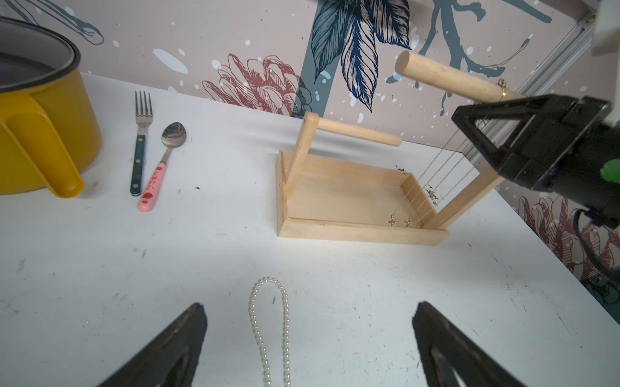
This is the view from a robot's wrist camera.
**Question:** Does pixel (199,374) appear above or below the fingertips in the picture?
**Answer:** Pixel (199,374) appears below the fingertips in the picture.

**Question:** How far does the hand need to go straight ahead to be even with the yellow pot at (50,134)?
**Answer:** Roughly 14.3cm ahead of the tips.

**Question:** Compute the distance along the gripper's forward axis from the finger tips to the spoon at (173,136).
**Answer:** 30.3cm in the pointing direction.

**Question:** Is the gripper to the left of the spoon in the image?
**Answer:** no

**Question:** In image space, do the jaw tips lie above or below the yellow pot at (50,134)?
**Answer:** In the image, the jaw tips are below the yellow pot at (50,134).

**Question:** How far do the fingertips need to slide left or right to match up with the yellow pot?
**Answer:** For the yellow pot: 24.4cm left.

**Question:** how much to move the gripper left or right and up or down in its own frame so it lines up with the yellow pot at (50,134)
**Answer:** It's 24.4cm left and 3.8cm up in the gripper's frame.

